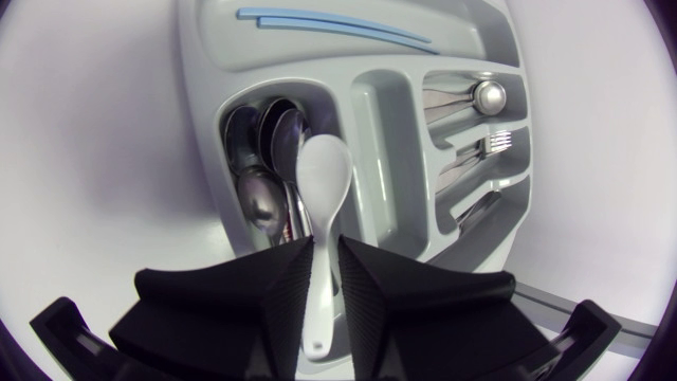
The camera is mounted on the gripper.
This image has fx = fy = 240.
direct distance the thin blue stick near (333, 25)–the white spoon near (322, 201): 121 mm
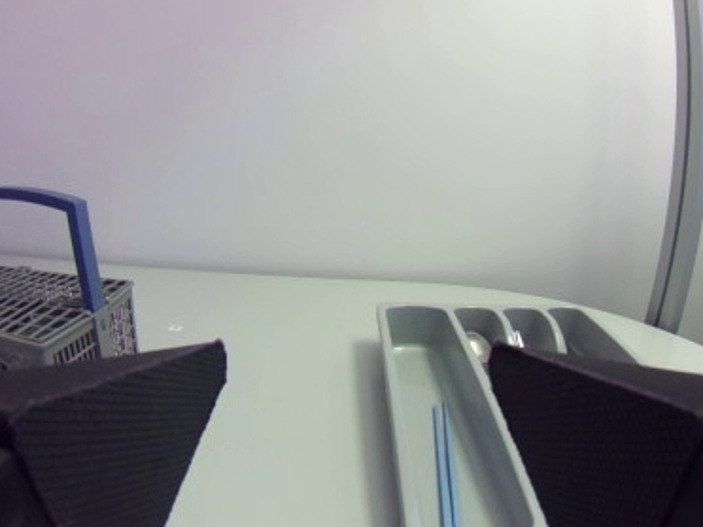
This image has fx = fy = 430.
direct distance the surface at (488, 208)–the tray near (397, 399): 549 mm
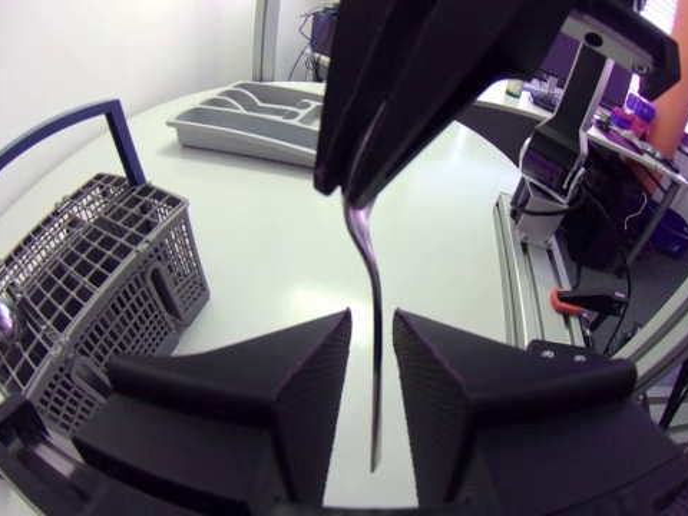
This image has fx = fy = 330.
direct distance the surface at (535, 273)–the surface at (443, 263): 115 mm
